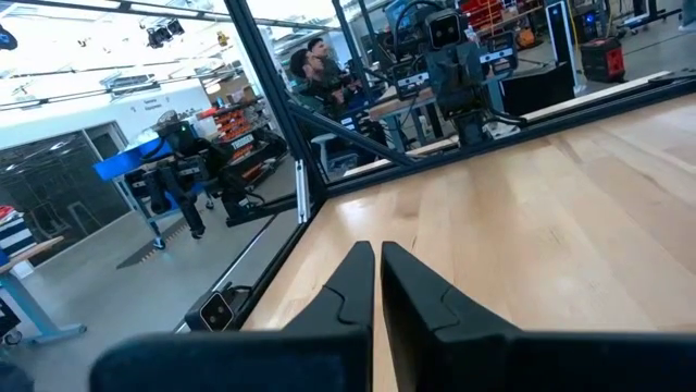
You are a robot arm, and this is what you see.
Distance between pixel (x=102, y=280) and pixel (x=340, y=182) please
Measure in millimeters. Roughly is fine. 4096
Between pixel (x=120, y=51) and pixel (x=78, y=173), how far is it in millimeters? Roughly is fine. 1820
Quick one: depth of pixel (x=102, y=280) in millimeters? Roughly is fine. 3810
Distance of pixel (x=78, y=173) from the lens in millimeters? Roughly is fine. 4832
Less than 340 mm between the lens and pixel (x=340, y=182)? Nope
